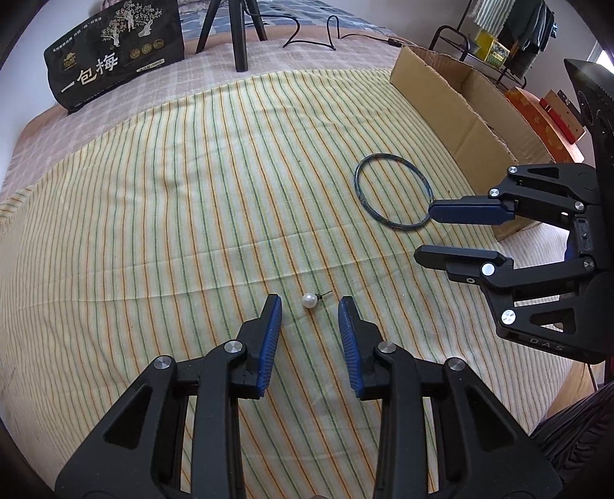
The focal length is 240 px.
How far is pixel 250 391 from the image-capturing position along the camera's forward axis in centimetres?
6.4

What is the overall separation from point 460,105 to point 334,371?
243 mm

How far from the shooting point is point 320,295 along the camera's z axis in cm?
13.1

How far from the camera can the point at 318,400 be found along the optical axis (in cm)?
10.9

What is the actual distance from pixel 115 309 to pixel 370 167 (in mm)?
210

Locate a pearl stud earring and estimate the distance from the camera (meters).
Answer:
(309, 301), 0.126 meters

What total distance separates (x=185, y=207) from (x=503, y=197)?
0.674 ft

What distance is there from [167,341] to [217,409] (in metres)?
0.08

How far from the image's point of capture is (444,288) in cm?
14.4

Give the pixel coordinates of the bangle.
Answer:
(357,180)

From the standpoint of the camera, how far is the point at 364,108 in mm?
210

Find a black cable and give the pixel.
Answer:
(329, 34)

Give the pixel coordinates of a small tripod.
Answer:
(238,34)

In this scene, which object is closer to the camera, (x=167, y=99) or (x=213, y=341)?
(x=213, y=341)

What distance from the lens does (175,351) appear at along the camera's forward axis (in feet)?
0.35

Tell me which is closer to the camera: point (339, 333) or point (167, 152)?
point (339, 333)

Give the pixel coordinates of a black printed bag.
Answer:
(114, 57)

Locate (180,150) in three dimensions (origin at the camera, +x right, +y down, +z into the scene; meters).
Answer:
(-0.104, -0.075, 0.162)

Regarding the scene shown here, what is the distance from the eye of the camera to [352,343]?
0.08 meters

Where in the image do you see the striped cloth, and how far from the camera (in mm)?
(184,200), 145 mm

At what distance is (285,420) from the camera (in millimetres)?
102

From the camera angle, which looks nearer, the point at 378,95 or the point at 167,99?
the point at 167,99

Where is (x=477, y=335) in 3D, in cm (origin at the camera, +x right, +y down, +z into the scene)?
(12.7, 7.0, 13.3)
